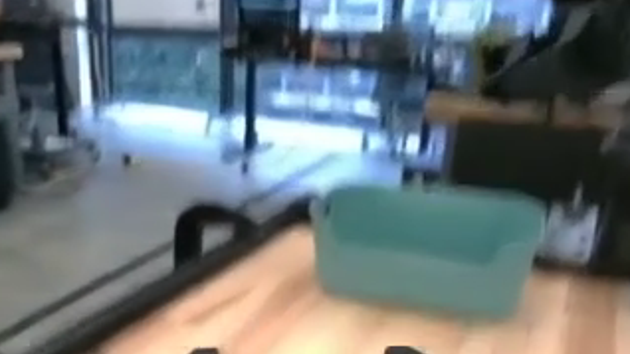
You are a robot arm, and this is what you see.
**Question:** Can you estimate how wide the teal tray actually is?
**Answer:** 184 mm

